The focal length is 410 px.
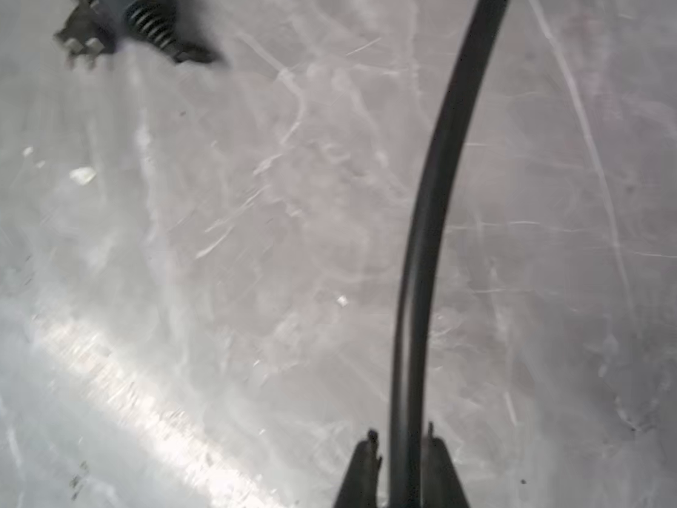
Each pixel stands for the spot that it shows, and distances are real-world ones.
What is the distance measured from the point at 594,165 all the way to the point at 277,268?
22.6 cm

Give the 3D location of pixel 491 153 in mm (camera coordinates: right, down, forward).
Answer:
(107, -66, 268)

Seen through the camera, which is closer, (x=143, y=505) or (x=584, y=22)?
(x=143, y=505)

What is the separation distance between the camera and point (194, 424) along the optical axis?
0.255 metres

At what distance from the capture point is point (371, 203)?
26.7 centimetres

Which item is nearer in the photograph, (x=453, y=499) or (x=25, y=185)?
(x=453, y=499)

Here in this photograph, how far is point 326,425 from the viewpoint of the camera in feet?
0.825

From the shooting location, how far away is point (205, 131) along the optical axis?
278 millimetres

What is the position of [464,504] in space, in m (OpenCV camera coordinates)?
(0.023, 0.042, 0.074)

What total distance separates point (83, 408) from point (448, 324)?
21.9 cm

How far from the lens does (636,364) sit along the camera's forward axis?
0.808 ft

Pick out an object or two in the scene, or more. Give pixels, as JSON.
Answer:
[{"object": "black cord", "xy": [419, 254]}]

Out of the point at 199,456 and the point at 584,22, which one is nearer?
the point at 199,456

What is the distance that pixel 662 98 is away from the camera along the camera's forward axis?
0.268 metres

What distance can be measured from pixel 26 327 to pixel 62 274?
3.3 cm

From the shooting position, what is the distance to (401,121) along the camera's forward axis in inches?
10.76

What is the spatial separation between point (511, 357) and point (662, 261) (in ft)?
0.406

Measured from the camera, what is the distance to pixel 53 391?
0.857ft
